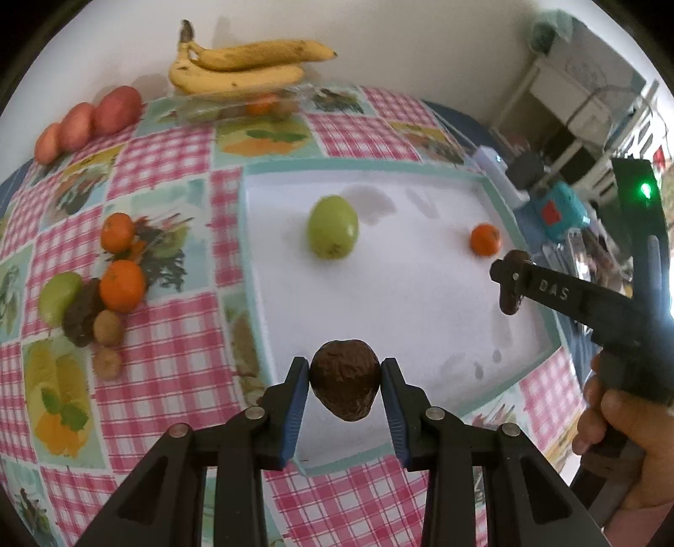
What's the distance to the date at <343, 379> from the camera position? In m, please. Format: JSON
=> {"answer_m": 0.108}
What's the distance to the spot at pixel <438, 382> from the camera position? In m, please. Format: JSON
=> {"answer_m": 0.189}
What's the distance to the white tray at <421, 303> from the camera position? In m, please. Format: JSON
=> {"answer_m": 0.209}
